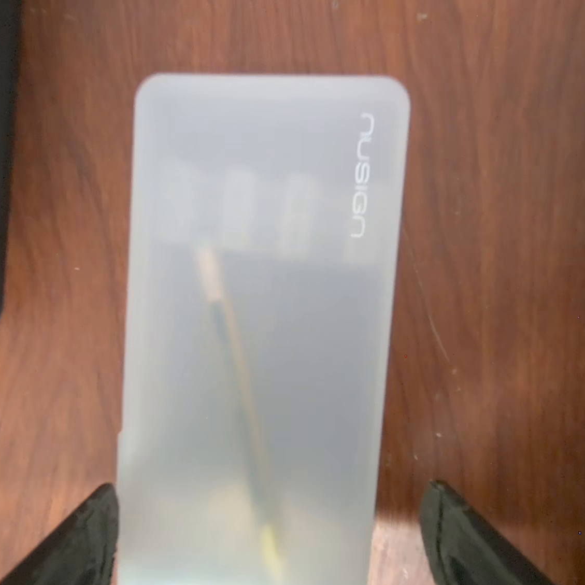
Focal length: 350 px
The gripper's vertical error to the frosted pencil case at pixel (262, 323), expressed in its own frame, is 0.035 metres up.
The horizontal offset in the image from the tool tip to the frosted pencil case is 0.005 metres to the left.
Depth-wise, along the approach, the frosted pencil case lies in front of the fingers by 0.033 metres.
